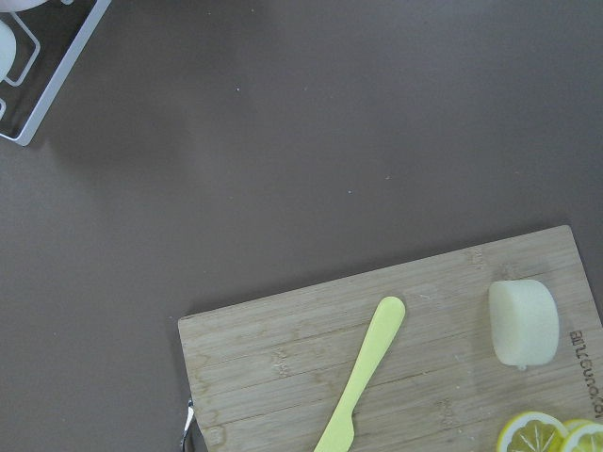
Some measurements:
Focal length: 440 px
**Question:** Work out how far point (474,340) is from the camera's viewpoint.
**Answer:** 34.7 cm

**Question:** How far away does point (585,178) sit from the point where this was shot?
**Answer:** 38.5 cm

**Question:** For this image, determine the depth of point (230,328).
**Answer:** 34.4 cm

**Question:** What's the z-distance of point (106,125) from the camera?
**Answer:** 38.3 cm

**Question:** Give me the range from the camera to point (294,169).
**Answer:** 38.1 cm

